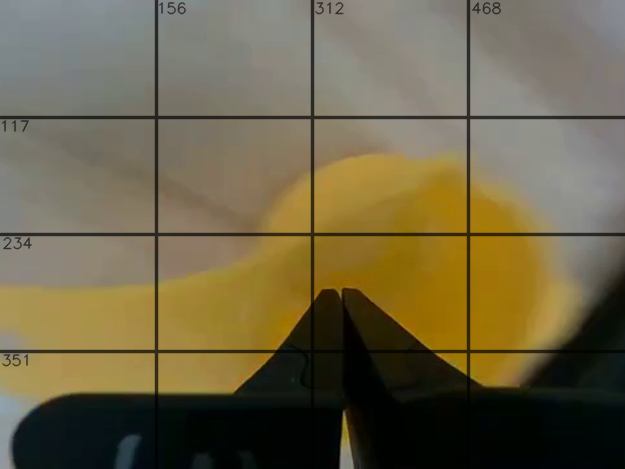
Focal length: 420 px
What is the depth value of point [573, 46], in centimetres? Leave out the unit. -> 14.7
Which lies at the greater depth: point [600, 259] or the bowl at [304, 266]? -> point [600, 259]
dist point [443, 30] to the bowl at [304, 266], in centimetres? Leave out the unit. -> 8.7
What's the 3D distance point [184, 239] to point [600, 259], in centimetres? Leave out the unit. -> 18.0
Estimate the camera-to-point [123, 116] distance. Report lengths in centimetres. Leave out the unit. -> 11.6
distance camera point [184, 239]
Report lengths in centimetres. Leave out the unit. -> 13.4
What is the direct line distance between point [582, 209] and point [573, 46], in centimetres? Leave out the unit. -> 6.6
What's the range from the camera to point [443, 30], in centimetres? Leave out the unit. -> 13.2
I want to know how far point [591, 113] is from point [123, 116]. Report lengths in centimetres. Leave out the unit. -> 16.3
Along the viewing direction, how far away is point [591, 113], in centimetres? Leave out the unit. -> 16.0
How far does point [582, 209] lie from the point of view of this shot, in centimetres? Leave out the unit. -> 17.8
